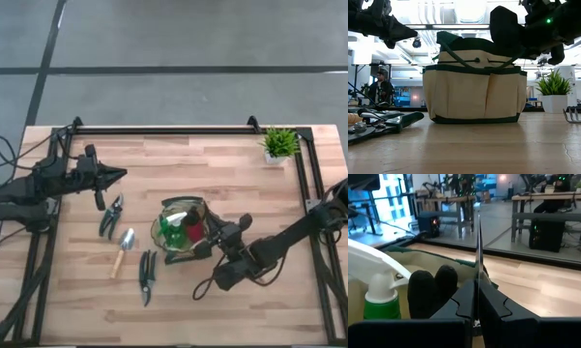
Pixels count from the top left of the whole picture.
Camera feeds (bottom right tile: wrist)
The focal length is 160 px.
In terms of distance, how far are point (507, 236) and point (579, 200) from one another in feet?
4.618

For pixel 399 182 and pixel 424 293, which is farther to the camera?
pixel 399 182

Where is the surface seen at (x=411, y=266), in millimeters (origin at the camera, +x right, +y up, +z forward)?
(-61, -6, 181)

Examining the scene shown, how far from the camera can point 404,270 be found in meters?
0.142

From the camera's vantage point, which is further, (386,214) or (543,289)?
(386,214)

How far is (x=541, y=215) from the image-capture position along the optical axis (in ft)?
8.754

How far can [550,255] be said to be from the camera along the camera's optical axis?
255.3 centimetres

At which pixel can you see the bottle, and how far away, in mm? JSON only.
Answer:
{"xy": [361, 265], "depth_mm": 129}

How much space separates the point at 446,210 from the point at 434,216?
0.309 metres

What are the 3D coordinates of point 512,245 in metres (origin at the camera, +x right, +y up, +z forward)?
(0.910, 0.292, 3.011)

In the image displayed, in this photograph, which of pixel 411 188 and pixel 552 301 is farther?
pixel 411 188

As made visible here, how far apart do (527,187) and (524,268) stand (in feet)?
10.914

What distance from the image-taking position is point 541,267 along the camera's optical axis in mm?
430

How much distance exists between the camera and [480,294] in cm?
8.8

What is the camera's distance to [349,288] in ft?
0.471

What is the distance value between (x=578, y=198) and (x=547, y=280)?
279.1 centimetres

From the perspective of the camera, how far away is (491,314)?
2.82 inches

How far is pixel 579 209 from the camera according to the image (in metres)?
2.645
